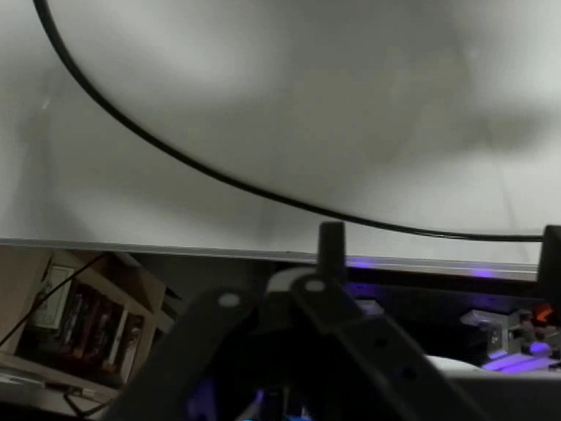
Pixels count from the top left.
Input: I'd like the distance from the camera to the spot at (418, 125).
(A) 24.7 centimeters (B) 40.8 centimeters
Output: (A) 24.7 centimeters
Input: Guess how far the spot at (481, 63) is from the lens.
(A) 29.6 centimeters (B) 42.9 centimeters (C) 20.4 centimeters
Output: (C) 20.4 centimeters
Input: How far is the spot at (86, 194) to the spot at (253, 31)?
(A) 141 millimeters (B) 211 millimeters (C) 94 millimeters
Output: (B) 211 millimeters
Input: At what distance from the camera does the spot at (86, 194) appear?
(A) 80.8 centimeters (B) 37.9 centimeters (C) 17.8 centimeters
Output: (B) 37.9 centimeters
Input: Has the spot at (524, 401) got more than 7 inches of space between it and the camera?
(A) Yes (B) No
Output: (B) No
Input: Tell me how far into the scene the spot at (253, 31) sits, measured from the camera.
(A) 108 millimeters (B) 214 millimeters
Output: (B) 214 millimeters
